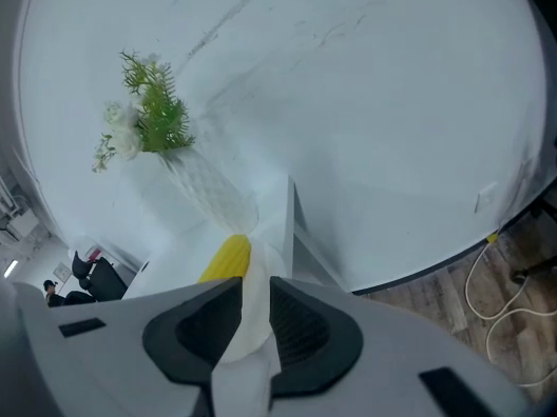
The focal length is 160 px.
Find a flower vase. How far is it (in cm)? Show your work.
Position in the image: (204, 184)
Edges: (193, 204), (221, 174)
Apparent size = sqrt((221 - 193)**2 + (204 - 174)**2) = 41 px
Real size ~ 6.6 cm
Depth = focal length * real size / apparent size = 160 * 6.6 / 41 = 25.8 cm
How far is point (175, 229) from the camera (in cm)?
59.0
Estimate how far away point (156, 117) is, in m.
0.174
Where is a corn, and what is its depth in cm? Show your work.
Position in the image: (229, 261)
Edges: (215, 254), (245, 274)
Apparent size = sqrt((245 - 215)**2 + (274 - 254)**2) = 36 px
Real size ~ 4.7 cm
Depth = focal length * real size / apparent size = 160 * 4.7 / 36 = 20.9 cm
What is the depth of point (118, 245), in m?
0.954
